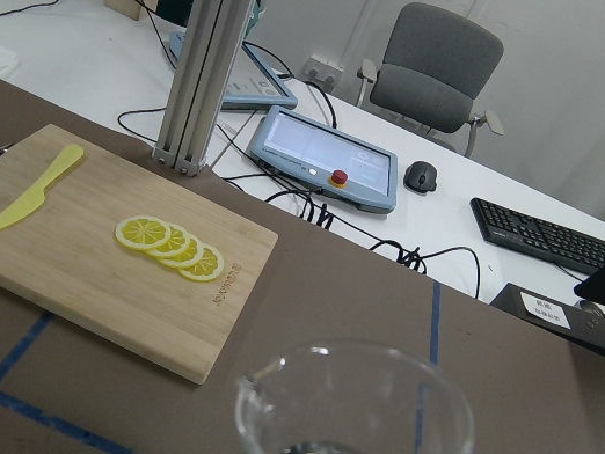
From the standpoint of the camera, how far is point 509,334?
2.432ft

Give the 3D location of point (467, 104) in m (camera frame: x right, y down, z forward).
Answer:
(0.667, -0.495, 2.160)

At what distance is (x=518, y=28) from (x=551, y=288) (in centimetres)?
167.0

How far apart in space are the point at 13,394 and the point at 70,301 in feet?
0.31

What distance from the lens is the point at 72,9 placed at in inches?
47.50

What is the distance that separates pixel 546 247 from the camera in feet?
3.77

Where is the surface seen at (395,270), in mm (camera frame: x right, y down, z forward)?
(130, 61, 752)

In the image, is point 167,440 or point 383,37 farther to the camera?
point 383,37

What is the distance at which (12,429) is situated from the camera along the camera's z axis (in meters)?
0.42

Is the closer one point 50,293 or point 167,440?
point 167,440

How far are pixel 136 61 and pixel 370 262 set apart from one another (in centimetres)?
72.1

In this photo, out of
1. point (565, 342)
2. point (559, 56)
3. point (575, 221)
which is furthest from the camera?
point (559, 56)

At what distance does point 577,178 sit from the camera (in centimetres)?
265.8

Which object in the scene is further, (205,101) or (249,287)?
(205,101)

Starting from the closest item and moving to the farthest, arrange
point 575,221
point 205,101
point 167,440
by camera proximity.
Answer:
point 167,440 < point 205,101 < point 575,221

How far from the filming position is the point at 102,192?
24.55 inches

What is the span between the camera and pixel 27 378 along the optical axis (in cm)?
45.4

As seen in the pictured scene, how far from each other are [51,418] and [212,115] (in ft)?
1.27

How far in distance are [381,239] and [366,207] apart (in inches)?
2.87

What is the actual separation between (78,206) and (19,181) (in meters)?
0.07

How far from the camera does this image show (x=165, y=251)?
58.1cm

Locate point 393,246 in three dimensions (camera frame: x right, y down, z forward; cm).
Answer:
(15.2, 3.2, 89.7)

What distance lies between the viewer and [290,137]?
3.527ft
